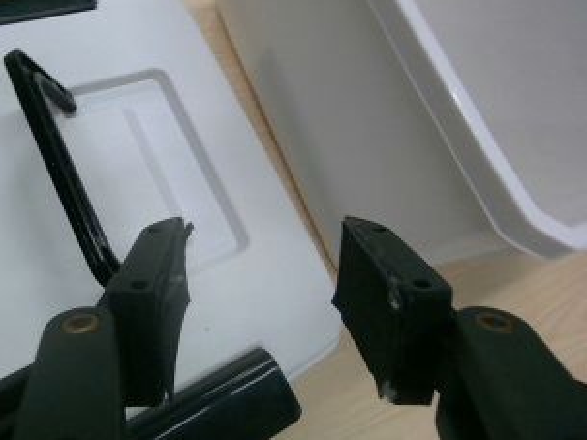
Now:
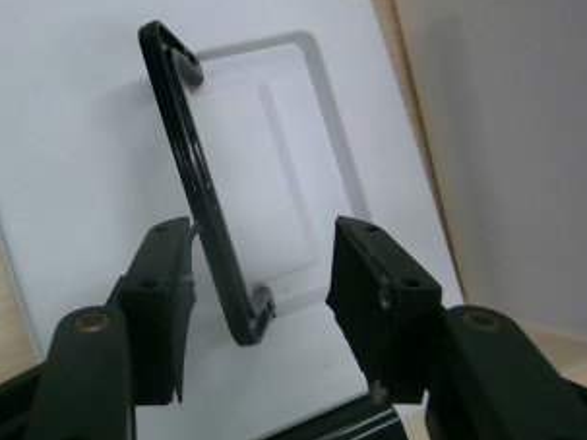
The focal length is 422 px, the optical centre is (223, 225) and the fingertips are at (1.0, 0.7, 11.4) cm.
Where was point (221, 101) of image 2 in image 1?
[91, 122]
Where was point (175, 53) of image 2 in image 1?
[38, 75]
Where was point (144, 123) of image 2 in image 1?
[23, 143]
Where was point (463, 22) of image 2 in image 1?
[278, 54]
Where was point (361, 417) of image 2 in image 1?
[243, 370]
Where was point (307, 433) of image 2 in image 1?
[196, 390]
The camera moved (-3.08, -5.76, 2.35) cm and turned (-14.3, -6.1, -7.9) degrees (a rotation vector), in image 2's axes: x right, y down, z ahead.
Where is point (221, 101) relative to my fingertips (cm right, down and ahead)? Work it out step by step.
Same point in image 1: (91, 122)
Lens distortion: small
With the camera's turn undone = (91, 122) rotated by (14.3, 6.1, 7.9) degrees = (152, -11)
Shift in y = -11 - 101 = -112 px
Pixels from centre = -11 - 225 = -236 px
Depth = (focal length * move down - pixels from centre * move ahead) / shift = (422 * (-5.76) - (-236) * 2.35) / (-112) = (-2430.72 - (-554.6)) / (-112) = -1876.12 / (-112) = 16.8 cm
Right of the camera = (x - centre x) * depth / focal length = (221 - 223) * 16.8 / 422 = -0.1 cm
Down from the camera = (y - centre y) * depth / focal length = (101 - 225) * 16.8 / 422 = -4.9 cm
Offset = (right, down, depth) - fingertips = (-0.1, -4.9, 16.8) - (1.0, 0.7, 11.4) = (-1.1, -5.6, 5.4) cm
Between the fingers? no
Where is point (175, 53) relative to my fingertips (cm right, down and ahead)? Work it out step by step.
Same point in image 1: (38, 75)
Lens distortion: small
With the camera's turn undone = (38, 75) rotated by (14.3, 6.1, 7.9) degrees = (100, -73)
Shift in y = -73 - 53 = -126 px
Pixels from centre = -73 - 225 = -298 px
Depth = (focal length * move down - pixels from centre * move ahead) / shift = (422 * (-5.76) - (-298) * 2.35) / (-126) = (-2430.72 - (-700.3)) / (-126) = -1730.42 / (-126) = 13.7 cm
Right of the camera = (x - centre x) * depth / focal length = (175 - 223) * 13.7 / 422 = -1.6 cm
Down from the camera = (y - centre y) * depth / focal length = (53 - 225) * 13.7 / 422 = -5.6 cm
Offset = (right, down, depth) - fingertips = (-1.6, -5.6, 13.7) - (1.0, 0.7, 11.4) = (-2.6, -6.3, 2.3) cm
Between the fingers? no
